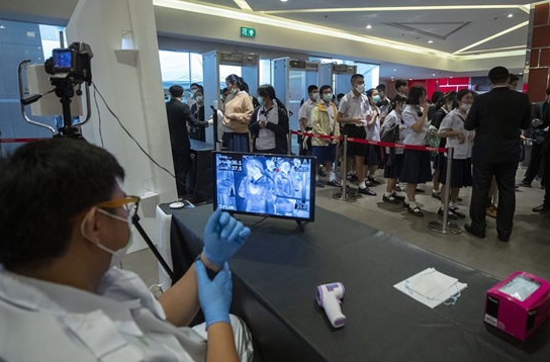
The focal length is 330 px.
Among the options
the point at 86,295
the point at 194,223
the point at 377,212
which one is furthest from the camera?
the point at 377,212

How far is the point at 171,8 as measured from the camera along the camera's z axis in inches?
256

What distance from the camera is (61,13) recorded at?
5.47 meters

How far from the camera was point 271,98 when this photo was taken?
4.55m

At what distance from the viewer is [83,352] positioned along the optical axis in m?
0.61

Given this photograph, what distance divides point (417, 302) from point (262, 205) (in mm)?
889

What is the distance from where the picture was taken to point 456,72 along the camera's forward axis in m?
13.6

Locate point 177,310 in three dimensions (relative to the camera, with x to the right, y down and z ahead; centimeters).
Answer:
(-33, 43, 114)

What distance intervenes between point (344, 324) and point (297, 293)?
0.21 meters

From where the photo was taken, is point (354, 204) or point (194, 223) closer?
point (194, 223)

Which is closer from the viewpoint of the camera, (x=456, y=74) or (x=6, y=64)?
(x=6, y=64)

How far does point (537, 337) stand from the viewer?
35.2 inches

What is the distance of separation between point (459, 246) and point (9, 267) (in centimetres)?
338

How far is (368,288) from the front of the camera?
1152mm

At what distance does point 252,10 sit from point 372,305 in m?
7.51

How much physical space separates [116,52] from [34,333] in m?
2.64

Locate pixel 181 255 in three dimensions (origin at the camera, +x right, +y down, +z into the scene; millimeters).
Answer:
(-531, 422, 1926)

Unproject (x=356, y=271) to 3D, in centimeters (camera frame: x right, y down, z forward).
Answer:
(32, 35, 126)

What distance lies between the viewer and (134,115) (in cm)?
288

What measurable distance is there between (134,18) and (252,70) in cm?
507

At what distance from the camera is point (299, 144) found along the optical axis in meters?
6.05

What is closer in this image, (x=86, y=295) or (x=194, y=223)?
(x=86, y=295)

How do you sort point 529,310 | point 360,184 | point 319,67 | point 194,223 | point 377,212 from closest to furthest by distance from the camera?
point 529,310, point 194,223, point 377,212, point 360,184, point 319,67
